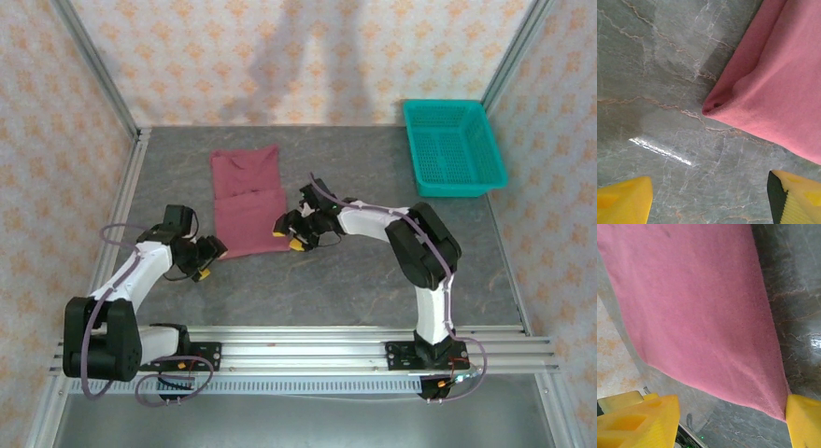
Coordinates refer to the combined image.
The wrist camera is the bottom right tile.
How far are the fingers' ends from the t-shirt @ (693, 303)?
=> 3 in
